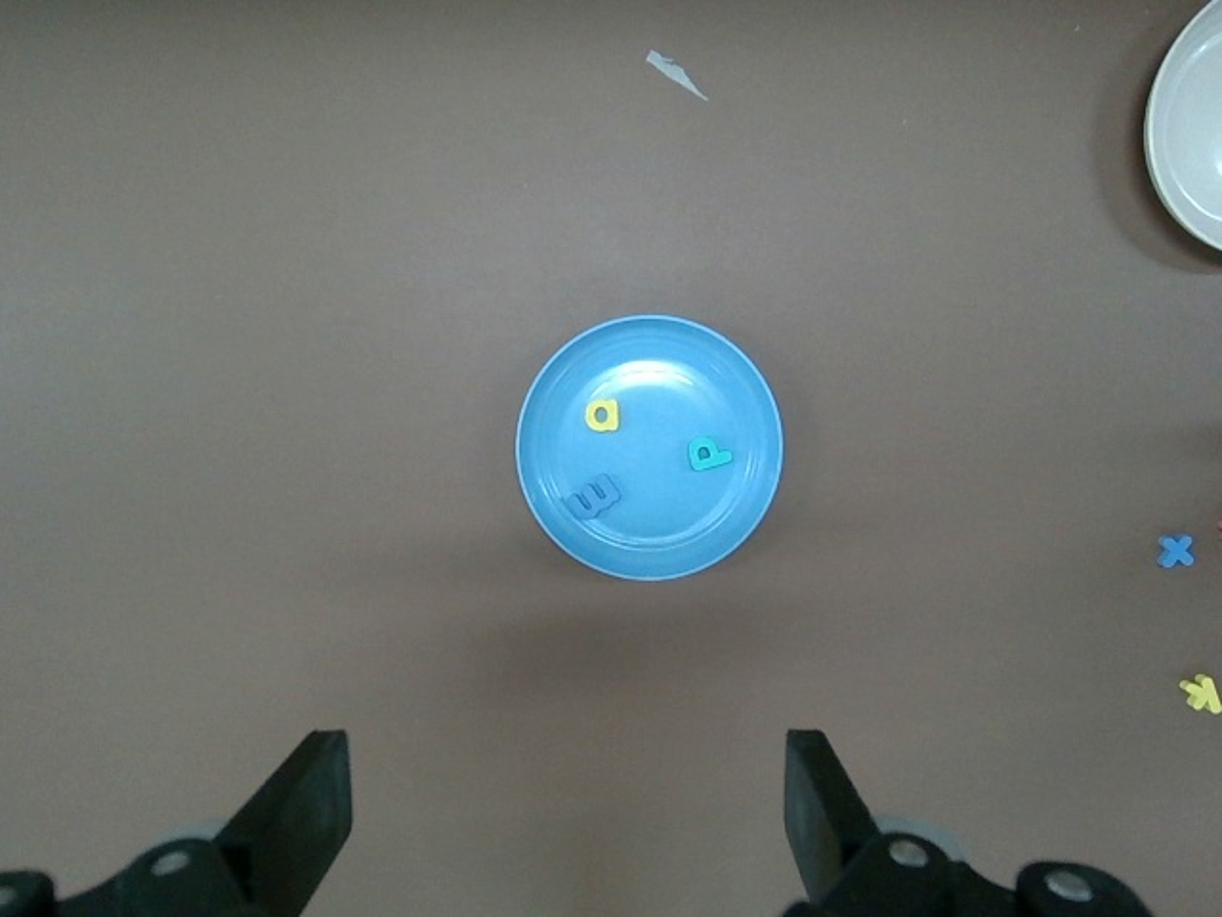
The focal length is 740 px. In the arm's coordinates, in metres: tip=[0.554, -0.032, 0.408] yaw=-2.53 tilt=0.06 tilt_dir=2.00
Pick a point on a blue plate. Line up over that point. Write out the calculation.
Blue plate: at (652, 449)
Going straight down, the gripper lands at: (609, 467)
Offset right in the picture ≈ 0.032 m
Offset up in the picture ≈ 0.013 m
Picture right, in the arm's axes = (cos(yaw), sin(yaw)) = (cos(-2.53), sin(-2.53)) = (-0.819, -0.574)
Picture up, in the arm's axes = (-sin(yaw), cos(yaw)) = (0.574, -0.819)
Move = offset right × picture right + offset up × picture up = 0.032 × (-0.819, -0.574) + 0.013 × (0.574, -0.819) = (-0.019, -0.029) m
Target = tip + move = (0.554, -0.032) + (-0.019, -0.029) = (0.535, -0.061) m
Length of the move = √((-0.019)² + (-0.029)²) = 0.035 m
Already lined up (within 0.02 m)? 0.035 ≥ 0.02, so no
